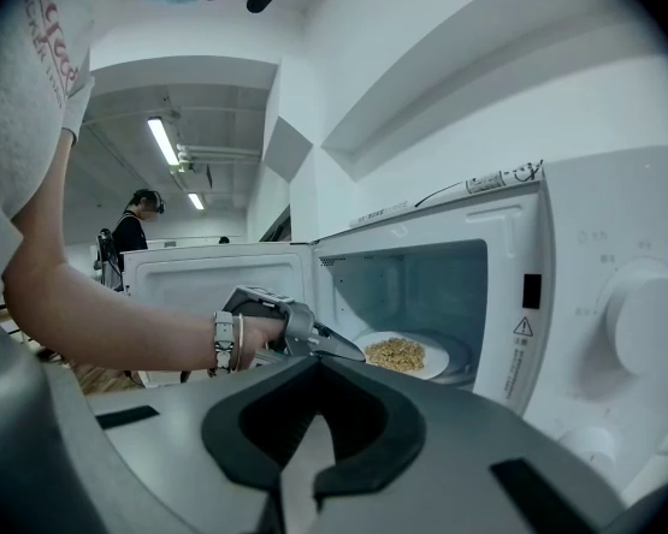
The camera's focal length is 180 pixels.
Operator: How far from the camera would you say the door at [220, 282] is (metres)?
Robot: 0.287 metres.
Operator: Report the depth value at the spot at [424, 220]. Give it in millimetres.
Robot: 157 millimetres.
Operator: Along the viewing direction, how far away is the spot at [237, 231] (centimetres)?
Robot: 514.8 centimetres.
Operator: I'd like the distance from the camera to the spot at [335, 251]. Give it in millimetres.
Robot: 304 millimetres.
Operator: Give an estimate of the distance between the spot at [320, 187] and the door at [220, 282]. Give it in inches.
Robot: 22.8 inches.
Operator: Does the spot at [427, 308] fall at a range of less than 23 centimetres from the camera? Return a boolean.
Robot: False
